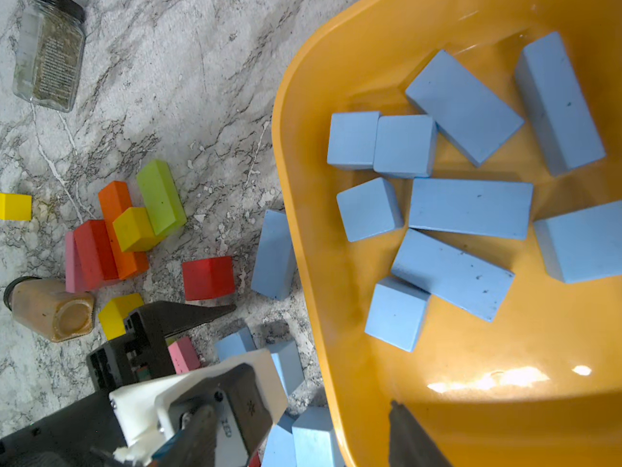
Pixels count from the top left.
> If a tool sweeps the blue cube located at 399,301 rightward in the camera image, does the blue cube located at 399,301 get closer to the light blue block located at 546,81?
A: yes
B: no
A
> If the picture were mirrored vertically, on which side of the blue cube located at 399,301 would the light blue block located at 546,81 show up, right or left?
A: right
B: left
A
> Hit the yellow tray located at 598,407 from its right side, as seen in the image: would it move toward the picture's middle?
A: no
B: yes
B
